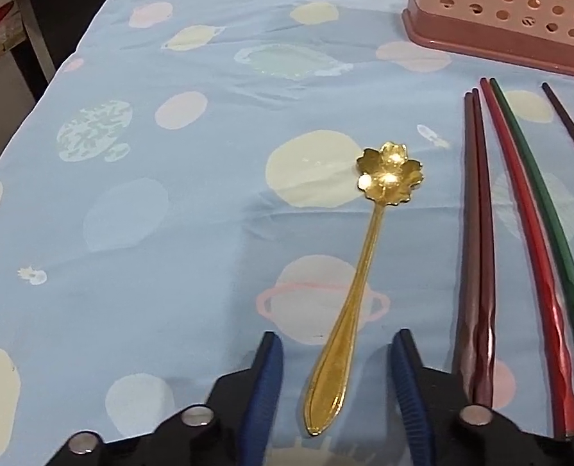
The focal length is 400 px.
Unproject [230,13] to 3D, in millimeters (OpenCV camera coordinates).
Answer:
(-47, -166, 266)

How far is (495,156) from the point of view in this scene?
0.558 feet

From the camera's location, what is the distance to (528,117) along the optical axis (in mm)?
186

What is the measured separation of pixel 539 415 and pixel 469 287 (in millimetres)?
54

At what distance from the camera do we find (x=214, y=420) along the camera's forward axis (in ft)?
0.254

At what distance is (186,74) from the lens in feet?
0.735

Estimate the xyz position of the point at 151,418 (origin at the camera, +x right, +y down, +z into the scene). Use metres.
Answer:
(-0.046, 0.060, 0.114)

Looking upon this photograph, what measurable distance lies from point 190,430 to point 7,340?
0.380 feet

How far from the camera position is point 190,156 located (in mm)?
182

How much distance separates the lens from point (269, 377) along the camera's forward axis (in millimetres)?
103

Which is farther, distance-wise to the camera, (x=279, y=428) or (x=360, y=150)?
(x=360, y=150)

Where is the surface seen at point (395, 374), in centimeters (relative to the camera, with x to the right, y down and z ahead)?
(3.2, 4.3, 11.2)

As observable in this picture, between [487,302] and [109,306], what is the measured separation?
14.1cm

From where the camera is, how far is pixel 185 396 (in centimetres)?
11.9

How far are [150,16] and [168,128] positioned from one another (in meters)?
0.166

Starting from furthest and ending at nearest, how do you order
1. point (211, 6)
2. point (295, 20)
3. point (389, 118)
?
point (211, 6)
point (295, 20)
point (389, 118)

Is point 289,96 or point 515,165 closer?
point 515,165

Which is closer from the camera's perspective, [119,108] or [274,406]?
[274,406]

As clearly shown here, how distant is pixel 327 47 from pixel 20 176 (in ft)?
0.663

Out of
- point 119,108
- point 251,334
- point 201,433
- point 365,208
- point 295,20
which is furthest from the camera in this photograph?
point 295,20

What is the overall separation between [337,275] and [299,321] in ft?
0.073

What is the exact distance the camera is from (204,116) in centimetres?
19.8

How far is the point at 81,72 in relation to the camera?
0.248m
